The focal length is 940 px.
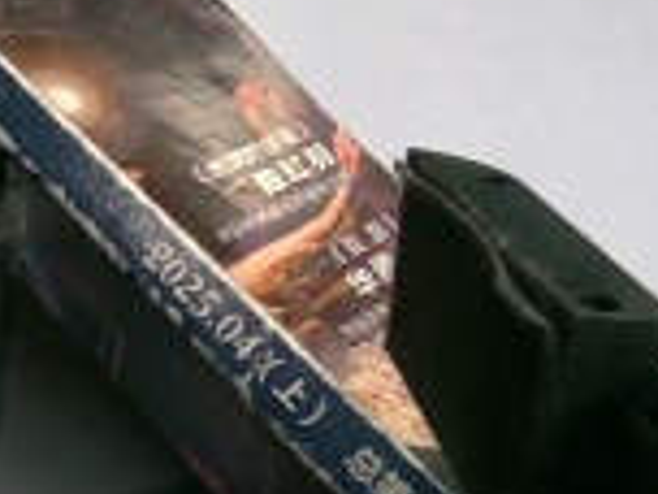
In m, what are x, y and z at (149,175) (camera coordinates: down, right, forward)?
(-0.016, -0.042, 0.215)

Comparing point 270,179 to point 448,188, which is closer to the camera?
point 448,188

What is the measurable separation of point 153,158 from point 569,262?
0.147m

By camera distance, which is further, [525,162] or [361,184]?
[525,162]

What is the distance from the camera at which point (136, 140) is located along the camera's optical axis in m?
0.220

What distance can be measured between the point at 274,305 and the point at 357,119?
3.83 inches

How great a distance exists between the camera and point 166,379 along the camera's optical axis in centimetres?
11.4

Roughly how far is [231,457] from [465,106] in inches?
9.00

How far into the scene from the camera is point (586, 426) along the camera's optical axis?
0.276 ft

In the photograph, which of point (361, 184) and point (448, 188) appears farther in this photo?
point (361, 184)

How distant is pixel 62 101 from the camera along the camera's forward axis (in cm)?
21.7

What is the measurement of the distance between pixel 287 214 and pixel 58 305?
8.0 cm

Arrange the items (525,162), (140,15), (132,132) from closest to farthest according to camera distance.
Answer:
(132,132) → (140,15) → (525,162)

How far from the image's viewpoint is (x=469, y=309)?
9.4cm

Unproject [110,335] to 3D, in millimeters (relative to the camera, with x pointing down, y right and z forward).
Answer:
(13, -30, 130)

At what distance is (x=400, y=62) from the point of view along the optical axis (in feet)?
1.062

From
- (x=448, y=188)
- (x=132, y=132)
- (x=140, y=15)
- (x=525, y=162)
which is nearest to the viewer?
(x=448, y=188)

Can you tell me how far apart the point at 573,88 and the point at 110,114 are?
20.8 cm

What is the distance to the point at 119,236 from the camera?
0.316 feet

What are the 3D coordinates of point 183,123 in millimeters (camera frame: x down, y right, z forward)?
(-31, -36, 231)

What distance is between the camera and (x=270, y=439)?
92 millimetres

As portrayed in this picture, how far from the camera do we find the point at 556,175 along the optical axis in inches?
12.59
